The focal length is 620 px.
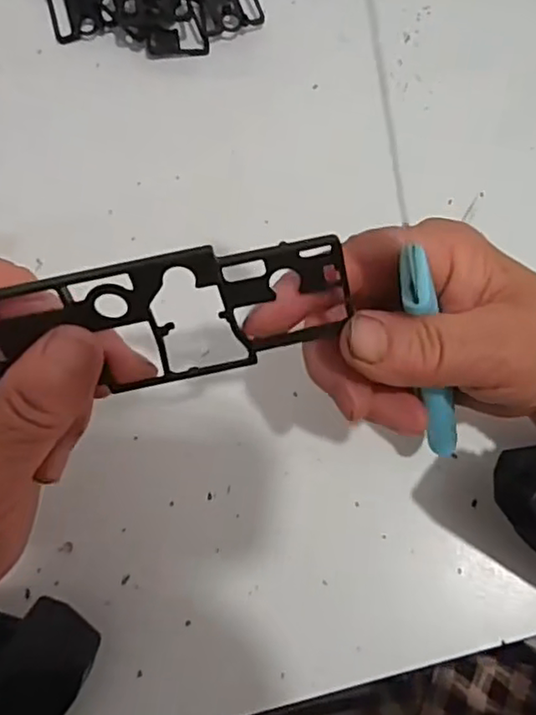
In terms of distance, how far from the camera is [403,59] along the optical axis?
339mm

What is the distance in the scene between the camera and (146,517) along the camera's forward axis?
0.946ft

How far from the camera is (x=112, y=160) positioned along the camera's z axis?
0.335 metres

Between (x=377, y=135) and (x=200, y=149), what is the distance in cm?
9.6

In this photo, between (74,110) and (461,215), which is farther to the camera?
(74,110)

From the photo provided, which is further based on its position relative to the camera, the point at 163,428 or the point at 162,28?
the point at 162,28

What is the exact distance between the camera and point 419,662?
0.871 feet

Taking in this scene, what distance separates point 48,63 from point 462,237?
10.74 inches

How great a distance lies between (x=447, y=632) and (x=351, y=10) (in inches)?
13.09

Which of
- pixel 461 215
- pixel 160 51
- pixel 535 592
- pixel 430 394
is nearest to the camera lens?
pixel 430 394

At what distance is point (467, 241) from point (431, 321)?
0.114 ft

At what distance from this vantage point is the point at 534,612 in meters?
0.267

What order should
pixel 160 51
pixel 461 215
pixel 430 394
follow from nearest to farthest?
pixel 430 394, pixel 461 215, pixel 160 51

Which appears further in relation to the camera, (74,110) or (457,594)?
(74,110)

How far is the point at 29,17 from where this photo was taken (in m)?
0.360

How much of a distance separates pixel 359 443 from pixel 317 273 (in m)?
0.127

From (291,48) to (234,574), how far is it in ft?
0.915

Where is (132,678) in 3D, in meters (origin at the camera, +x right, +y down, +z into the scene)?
(-0.052, 0.128, 0.273)

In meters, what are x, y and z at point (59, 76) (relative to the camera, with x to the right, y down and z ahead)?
(-0.115, -0.158, 0.352)

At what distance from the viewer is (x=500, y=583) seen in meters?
0.270

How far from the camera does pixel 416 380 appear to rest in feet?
0.621

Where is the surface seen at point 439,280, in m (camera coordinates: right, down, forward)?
(0.058, -0.026, 0.202)

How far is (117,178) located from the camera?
0.331 meters
